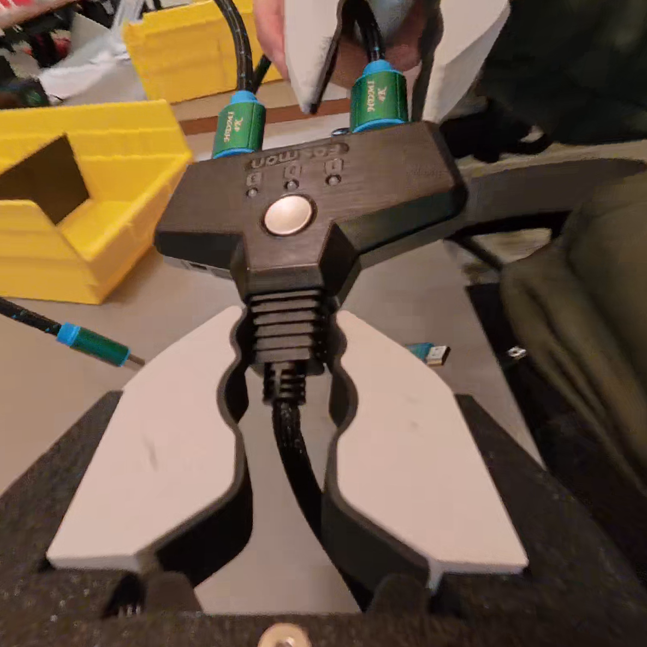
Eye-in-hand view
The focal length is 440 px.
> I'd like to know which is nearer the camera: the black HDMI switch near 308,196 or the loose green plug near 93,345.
The black HDMI switch, I think.
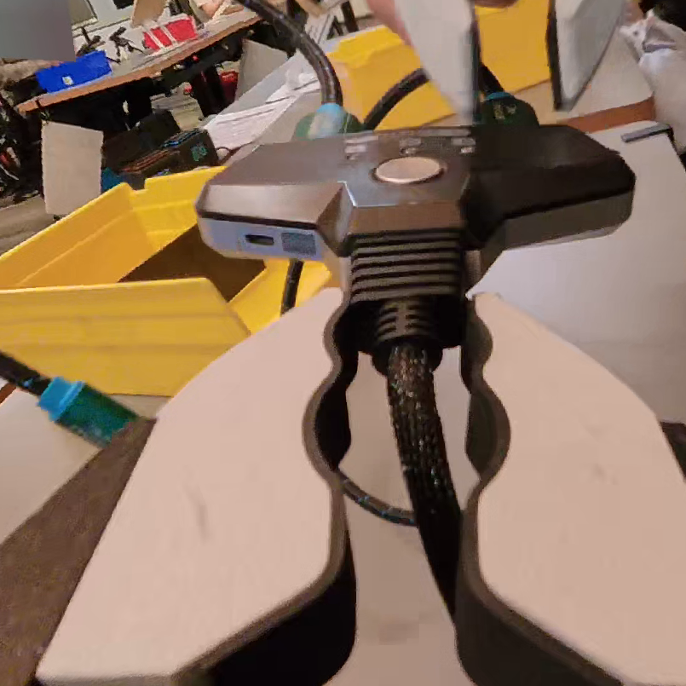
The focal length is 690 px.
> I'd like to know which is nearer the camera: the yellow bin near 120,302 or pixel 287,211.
Pixel 287,211, I think.
